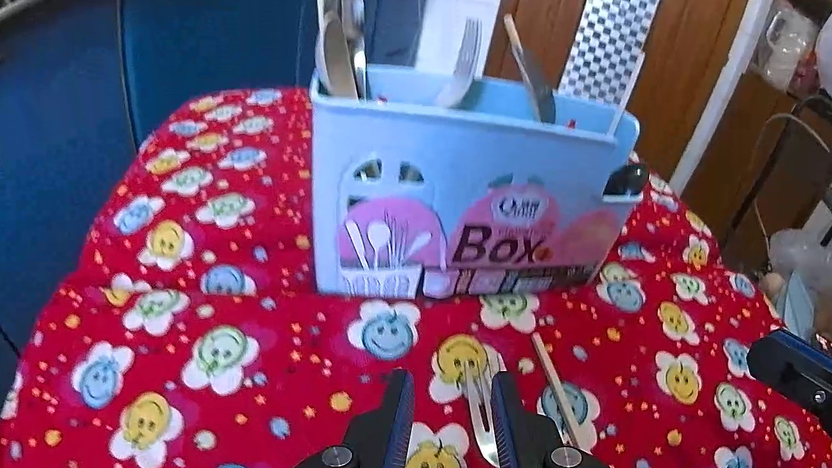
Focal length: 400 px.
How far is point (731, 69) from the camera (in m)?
1.046
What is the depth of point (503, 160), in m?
0.171
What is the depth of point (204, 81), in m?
0.568
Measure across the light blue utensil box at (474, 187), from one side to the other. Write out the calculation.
Actual size ≈ 12.3 cm
Edge pixels: (474, 83), (474, 294)
Size in pixels = 294 - 83 = 211 px
